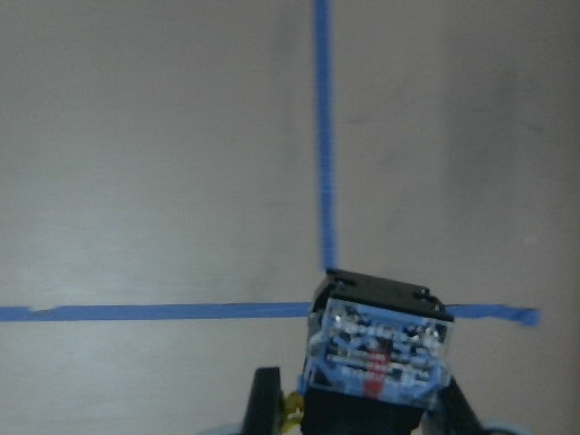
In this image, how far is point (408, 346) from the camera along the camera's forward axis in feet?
0.424

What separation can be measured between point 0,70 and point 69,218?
0.309 ft

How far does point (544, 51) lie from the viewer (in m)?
0.304

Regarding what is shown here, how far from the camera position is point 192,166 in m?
0.319

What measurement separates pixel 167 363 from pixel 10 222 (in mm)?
130

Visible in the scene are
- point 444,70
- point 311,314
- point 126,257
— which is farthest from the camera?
point 126,257

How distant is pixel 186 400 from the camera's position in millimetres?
345

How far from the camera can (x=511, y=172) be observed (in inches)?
12.47

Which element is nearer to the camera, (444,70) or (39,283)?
(444,70)

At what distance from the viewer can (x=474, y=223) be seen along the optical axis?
323 mm

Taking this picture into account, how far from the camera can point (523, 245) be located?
324 millimetres

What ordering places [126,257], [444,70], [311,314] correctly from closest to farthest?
[311,314]
[444,70]
[126,257]

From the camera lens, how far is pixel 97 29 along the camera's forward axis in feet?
1.003

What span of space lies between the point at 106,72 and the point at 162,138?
0.161ft

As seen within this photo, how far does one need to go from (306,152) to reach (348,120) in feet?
0.104

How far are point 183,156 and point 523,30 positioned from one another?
0.216 metres

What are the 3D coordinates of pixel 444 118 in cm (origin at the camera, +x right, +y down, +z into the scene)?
(9.3, -6.0, 31.2)

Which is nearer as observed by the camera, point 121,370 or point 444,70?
point 444,70

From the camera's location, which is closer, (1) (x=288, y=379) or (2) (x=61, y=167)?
(2) (x=61, y=167)

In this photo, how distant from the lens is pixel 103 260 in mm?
330

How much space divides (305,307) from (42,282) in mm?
165

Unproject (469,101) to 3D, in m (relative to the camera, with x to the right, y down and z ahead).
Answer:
(0.108, -0.070, 0.310)

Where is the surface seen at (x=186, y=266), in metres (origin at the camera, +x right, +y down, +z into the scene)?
(-0.065, 0.031, 0.330)
